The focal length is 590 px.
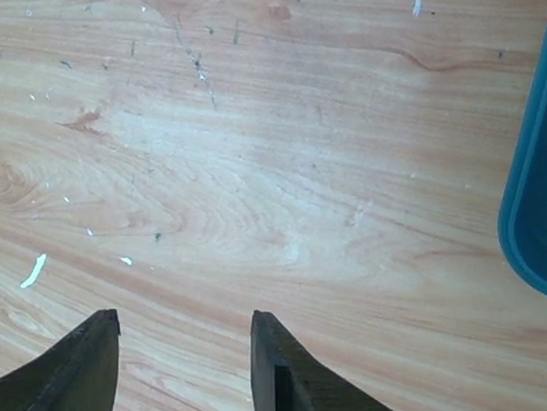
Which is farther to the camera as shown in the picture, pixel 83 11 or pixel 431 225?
pixel 83 11

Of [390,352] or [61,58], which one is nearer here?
[390,352]

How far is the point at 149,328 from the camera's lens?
29.8 cm

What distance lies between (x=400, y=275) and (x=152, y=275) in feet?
0.399

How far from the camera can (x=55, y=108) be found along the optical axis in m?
0.290

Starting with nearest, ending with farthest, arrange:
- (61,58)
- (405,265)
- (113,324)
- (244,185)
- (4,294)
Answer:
(113,324)
(405,265)
(244,185)
(61,58)
(4,294)

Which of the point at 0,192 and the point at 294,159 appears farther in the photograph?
the point at 0,192

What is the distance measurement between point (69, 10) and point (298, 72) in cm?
11.7

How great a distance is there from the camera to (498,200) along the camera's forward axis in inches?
8.44

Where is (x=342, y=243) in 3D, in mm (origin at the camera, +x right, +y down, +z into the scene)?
(27, 16, 242)

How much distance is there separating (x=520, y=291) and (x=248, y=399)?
134 mm

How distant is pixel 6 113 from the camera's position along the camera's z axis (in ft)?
1.000

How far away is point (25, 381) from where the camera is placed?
0.090m

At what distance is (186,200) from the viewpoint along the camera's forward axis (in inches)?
10.61

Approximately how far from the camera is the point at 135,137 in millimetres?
273

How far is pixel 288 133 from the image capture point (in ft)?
0.790

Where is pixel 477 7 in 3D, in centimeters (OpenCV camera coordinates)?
(6.5, -6.3, 20.3)

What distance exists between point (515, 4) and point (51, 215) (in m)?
0.234

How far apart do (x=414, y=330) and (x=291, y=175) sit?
7.8 centimetres

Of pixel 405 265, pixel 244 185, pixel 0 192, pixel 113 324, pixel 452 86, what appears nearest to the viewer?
pixel 113 324

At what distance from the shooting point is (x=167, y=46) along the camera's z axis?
0.254m

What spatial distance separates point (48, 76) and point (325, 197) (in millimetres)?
152

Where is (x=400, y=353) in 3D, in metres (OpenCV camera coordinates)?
(0.051, 0.060, 0.243)
